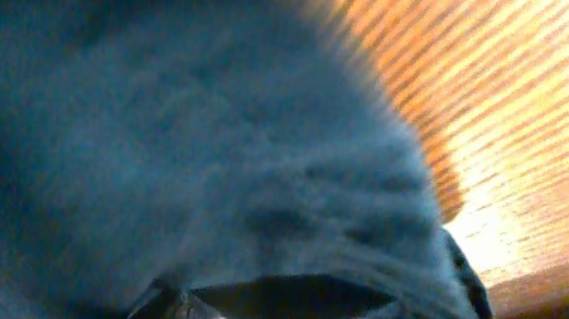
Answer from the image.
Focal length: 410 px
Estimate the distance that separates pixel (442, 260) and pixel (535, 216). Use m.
about 0.018 m

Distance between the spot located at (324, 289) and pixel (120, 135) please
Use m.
about 0.055 m

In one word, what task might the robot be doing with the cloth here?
Folding

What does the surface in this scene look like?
It is a shiny orange-brown surface with diagonal stripes, possibly wood.

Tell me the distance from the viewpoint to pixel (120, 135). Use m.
about 0.063 m

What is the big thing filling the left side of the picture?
It is a blurry piece of dark blue-grey fabric, possibly a garment.

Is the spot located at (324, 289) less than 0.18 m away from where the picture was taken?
yes

